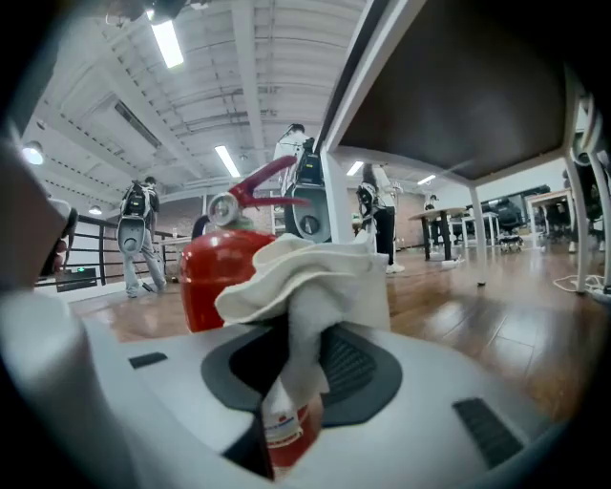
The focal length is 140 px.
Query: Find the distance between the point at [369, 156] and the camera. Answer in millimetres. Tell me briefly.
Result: The distance from the camera to the point at [369, 156] is 454 millimetres.
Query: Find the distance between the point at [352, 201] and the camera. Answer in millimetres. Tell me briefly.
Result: The distance from the camera to the point at [352, 201] is 4609 millimetres.
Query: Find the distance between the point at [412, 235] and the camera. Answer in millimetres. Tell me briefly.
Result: The distance from the camera to the point at [412, 235] is 4816 millimetres.
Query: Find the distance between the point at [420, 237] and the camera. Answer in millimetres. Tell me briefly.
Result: The distance from the camera to the point at [420, 237] is 4891 millimetres.
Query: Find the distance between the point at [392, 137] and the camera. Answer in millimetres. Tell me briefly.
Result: The distance from the camera to the point at [392, 137] is 366 millimetres.
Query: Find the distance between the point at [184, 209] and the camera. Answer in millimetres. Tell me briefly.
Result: The distance from the camera to the point at [184, 209] is 3768 millimetres.
